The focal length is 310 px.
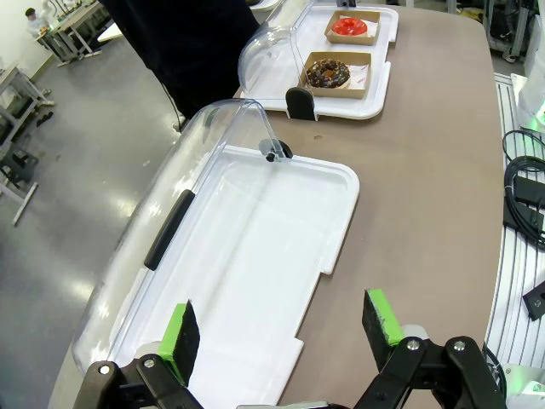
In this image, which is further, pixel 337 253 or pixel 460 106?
pixel 460 106

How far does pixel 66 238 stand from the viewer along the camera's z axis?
1976 mm

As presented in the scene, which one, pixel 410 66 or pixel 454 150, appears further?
pixel 410 66

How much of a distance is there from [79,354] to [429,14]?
1.083m

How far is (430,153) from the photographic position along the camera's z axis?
48.7 cm

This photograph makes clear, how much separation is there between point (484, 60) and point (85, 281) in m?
2.275

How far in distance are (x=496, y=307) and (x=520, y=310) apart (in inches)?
2.49

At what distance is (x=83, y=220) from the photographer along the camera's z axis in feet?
6.609

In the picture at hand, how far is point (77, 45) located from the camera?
3655 mm

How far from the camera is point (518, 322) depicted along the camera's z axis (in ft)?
1.406

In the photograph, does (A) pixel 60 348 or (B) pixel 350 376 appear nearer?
(B) pixel 350 376

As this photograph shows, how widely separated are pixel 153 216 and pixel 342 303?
0.279 meters

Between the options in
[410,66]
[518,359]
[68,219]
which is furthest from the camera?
[68,219]

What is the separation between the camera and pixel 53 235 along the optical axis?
6.698 ft

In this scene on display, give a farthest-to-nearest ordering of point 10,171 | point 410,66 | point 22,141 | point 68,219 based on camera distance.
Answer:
point 22,141 > point 10,171 > point 68,219 > point 410,66

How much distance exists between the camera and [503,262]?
0.488m

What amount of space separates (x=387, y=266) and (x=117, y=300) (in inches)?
14.25

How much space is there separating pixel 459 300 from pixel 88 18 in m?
5.436

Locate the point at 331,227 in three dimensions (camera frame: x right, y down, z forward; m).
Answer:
(0.089, 0.029, 0.454)

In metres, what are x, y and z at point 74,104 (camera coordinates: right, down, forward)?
(-2.362, -1.241, 3.011)

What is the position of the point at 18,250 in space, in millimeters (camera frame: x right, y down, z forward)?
(-2315, 382, 2109)

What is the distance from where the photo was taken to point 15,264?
2032 mm

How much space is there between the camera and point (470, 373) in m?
0.072
